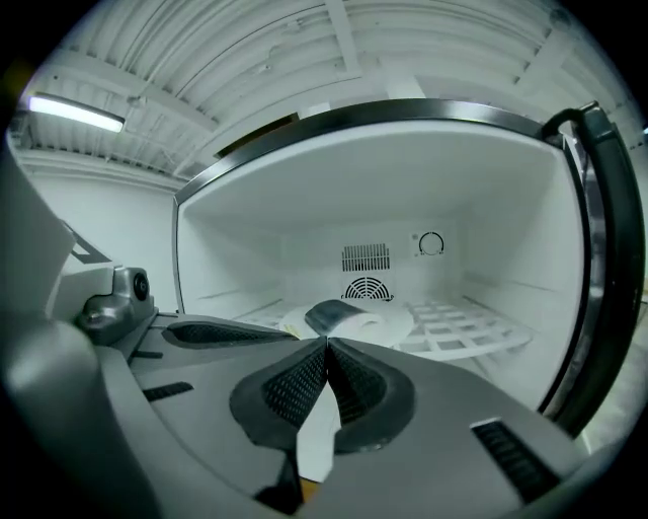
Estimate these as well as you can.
The spot at pixel (292,296) and the spot at pixel (332,269): distance? In inches, please.
~4.7 in

Using depth, how far is the spot at pixel (374,255) from the spot at pixel (359,278)? In inches, please.
~2.1 in

How much distance separates the camera from the spot at pixel (337,291)? In inches, please.
~12.7 in

The spot at pixel (292,296) nearer to the lens than the spot at pixel (374,255)?
nope

Estimate the camera's range to the spot at pixel (359,278). In inches, please.
~12.3 in

